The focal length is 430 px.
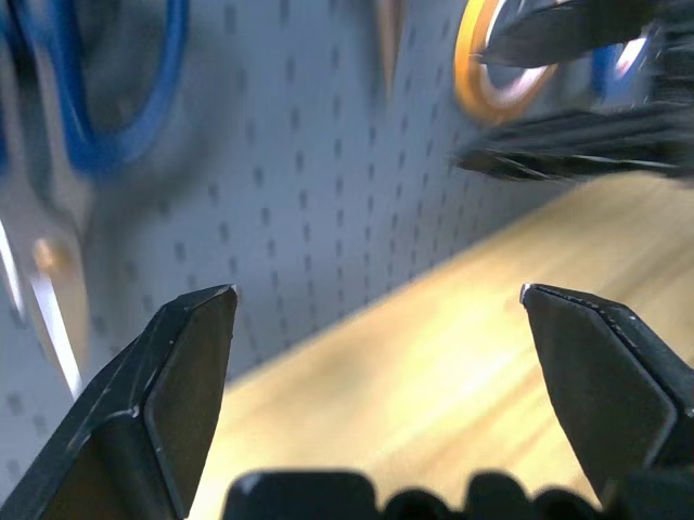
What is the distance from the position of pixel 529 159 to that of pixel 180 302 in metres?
0.120

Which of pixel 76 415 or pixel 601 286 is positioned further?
pixel 601 286

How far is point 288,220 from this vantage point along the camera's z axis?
251 millimetres

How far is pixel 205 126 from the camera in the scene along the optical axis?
187 mm

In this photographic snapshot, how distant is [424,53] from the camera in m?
0.236

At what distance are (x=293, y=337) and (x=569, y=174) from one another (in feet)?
0.743

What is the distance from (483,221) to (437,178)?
0.096m

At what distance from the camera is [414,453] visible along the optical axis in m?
0.267

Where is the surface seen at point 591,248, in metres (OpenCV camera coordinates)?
(0.226, -0.013, 0.392)

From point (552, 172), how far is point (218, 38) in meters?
0.137

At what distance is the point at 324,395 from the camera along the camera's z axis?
0.975ft

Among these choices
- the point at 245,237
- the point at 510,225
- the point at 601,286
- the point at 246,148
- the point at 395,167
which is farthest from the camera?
the point at 510,225

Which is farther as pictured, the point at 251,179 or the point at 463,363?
the point at 463,363

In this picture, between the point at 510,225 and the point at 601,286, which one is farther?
the point at 510,225

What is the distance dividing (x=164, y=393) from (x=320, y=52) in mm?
179

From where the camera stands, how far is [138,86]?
6.30 inches

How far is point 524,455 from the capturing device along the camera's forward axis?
0.870 feet

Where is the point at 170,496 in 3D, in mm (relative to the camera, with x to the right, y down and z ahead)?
(-28, 37, 68)

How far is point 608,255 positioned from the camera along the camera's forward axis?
38.6 cm

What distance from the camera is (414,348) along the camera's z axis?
12.70 inches

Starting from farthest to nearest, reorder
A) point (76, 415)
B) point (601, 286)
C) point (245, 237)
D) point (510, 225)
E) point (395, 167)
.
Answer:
point (510, 225) > point (601, 286) > point (395, 167) > point (245, 237) > point (76, 415)

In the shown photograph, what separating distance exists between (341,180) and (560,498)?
0.716 feet

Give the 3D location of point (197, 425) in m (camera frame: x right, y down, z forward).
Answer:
(-0.027, 0.030, 0.078)
